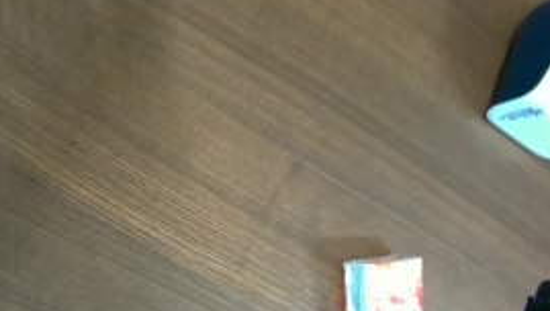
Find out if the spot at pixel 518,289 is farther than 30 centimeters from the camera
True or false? True.
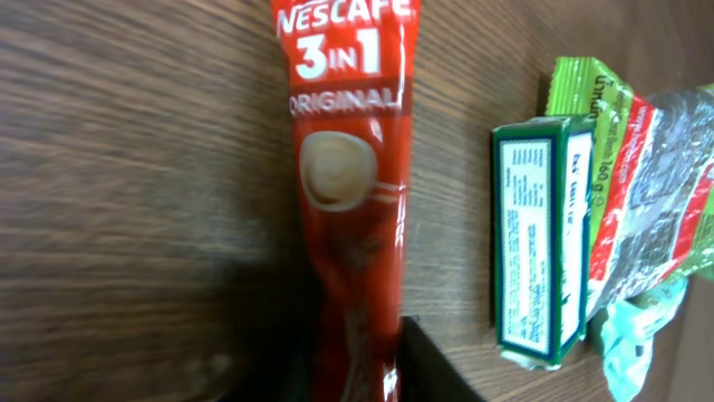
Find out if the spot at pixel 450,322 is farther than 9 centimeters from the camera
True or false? True.
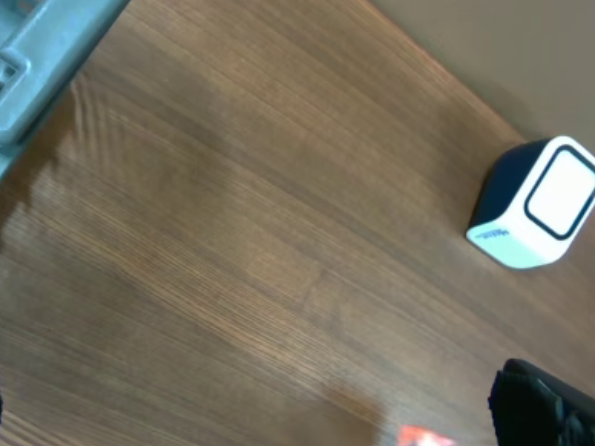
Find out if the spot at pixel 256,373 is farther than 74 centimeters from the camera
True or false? False.
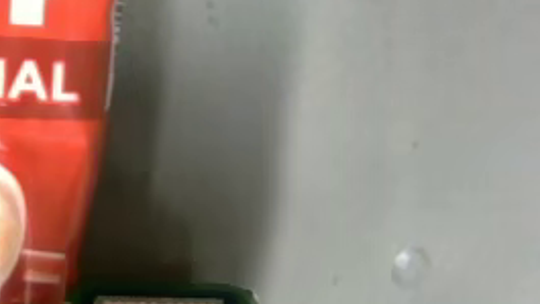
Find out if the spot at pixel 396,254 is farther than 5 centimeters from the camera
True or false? True.
